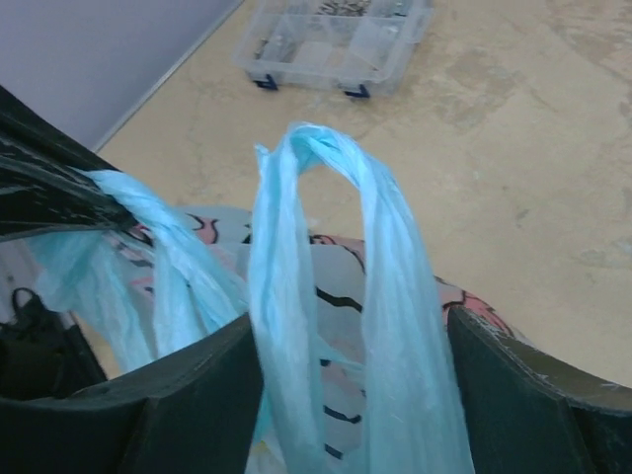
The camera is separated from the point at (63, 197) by 160 mm.
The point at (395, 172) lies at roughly 394 mm from the camera.
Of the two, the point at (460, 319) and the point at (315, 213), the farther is the point at (315, 213).
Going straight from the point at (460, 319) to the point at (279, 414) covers 59 mm.
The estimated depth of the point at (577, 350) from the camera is 280 mm.
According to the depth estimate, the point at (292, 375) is 120 mm from the camera.
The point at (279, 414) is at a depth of 120 mm.
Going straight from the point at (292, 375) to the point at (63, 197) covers 105 mm.
